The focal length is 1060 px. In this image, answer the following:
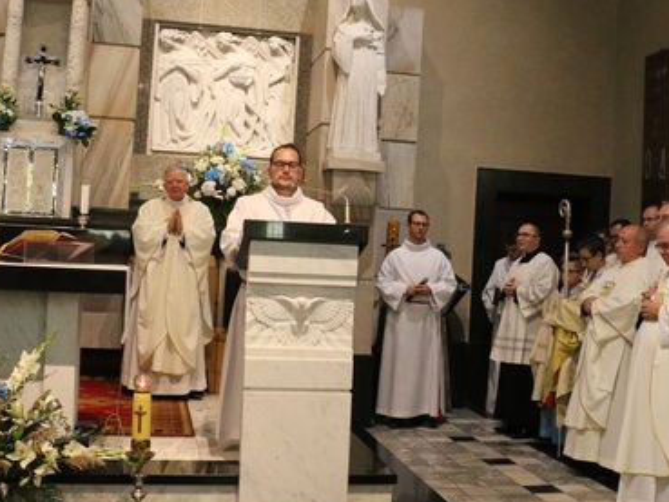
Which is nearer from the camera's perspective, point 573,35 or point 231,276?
point 231,276

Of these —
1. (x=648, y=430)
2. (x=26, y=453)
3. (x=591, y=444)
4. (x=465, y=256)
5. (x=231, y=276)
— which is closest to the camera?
(x=26, y=453)

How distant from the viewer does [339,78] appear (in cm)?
913

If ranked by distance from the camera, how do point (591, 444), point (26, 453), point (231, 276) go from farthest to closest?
point (231, 276)
point (591, 444)
point (26, 453)

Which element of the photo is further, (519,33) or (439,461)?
(519,33)

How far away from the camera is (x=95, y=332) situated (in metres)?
9.32

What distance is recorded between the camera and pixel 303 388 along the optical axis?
16.5ft

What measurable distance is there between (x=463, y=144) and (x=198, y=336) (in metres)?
4.05

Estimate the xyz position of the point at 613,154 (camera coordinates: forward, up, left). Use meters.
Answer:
(11.27, 1.04, -3.03)

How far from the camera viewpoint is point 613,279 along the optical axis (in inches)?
281

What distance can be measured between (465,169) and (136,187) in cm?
338

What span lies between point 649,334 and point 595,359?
1023 mm

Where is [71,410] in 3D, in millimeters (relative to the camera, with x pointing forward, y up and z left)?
(5412, -788, 1298)

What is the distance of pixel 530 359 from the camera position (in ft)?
28.1

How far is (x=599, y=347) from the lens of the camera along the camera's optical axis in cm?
702

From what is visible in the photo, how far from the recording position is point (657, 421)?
226 inches

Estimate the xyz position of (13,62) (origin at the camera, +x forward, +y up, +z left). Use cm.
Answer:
(925, 162, 275)

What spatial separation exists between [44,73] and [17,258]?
401 centimetres

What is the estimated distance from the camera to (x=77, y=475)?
5.11m

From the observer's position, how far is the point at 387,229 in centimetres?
998

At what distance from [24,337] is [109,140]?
179 inches

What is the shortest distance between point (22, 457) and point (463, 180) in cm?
701

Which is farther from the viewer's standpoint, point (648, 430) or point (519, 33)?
point (519, 33)
